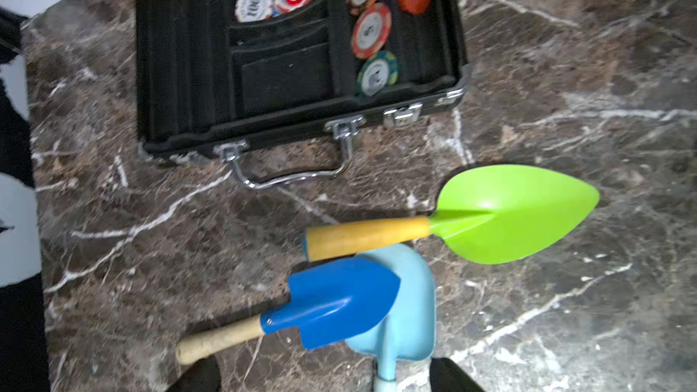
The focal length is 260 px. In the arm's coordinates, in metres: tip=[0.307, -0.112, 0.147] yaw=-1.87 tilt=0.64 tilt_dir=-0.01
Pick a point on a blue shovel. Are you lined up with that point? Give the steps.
Blue shovel: pixel (343, 292)
Spot straight below the gripper: (353, 309)
Error right in the image ≈ -0.007 m
Error up in the image ≈ 0.012 m
Image right, in the arm's axes = (cos(yaw), sin(yaw)) = (cos(-1.87), sin(-1.87)) = (-0.295, -0.956)
Image up, in the arm's axes = (-sin(yaw), cos(yaw)) = (0.956, -0.295)
Move = error right × image right + error up × image up = -0.007 × (-0.295, -0.956) + 0.012 × (0.956, -0.295) = (0.014, 0.003) m
Goal = tip + move = (0.307, -0.112) + (0.014, 0.003) = (0.321, -0.109) m
Length of the move = √(0.014² + 0.003²) = 0.014 m
Lined up (within 0.02 m)? 0.014 < 0.02, so yes
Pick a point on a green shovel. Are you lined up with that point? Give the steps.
Green shovel: pixel (506, 208)
Spot straight below the gripper: (353, 309)
Error right in the image ≈ 0.123 m
Error up in the image ≈ 0.075 m
Image right, in the arm's axes = (cos(yaw), sin(yaw)) = (cos(-1.87), sin(-1.87)) = (-0.295, -0.956)
Image up, in the arm's axes = (-sin(yaw), cos(yaw)) = (0.956, -0.295)
Move = error right × image right + error up × image up = 0.123 × (-0.295, -0.956) + 0.075 × (0.956, -0.295) = (0.035, -0.140) m
Goal = tip + move = (0.307, -0.112) + (0.035, -0.140) = (0.342, -0.252) m
Length of the move = √(0.035² + (-0.140)²) = 0.144 m
Lined up (within 0.02 m)? 0.144 ≥ 0.02, so no
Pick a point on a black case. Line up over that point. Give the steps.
Black case: pixel (243, 87)
Spot straight below the gripper: (353, 309)
Error right in the image ≈ -0.104 m
Error up in the image ≈ 0.199 m
Image right, in the arm's axes = (cos(yaw), sin(yaw)) = (cos(-1.87), sin(-1.87)) = (-0.295, -0.956)
Image up, in the arm's axes = (-sin(yaw), cos(yaw)) = (0.956, -0.295)
Move = error right × image right + error up × image up = -0.104 × (-0.295, -0.956) + 0.199 × (0.956, -0.295) = (0.221, 0.041) m
Goal = tip + move = (0.307, -0.112) + (0.221, 0.041) = (0.528, -0.071) m
Length of the move = √(0.221² + 0.041²) = 0.225 m
Lined up already (within 0.02 m)? 0.225 ≥ 0.02, so no
